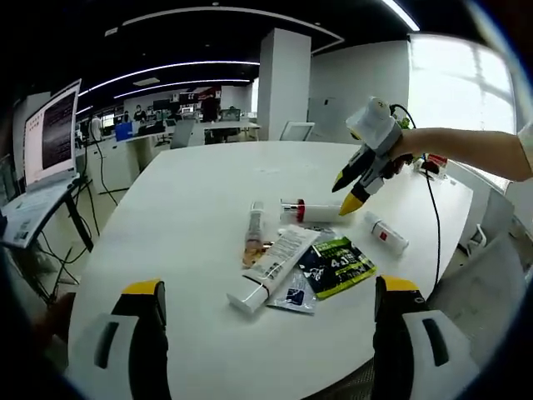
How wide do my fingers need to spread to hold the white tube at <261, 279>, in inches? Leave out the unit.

1.7

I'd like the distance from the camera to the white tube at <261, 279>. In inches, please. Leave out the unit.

7.8

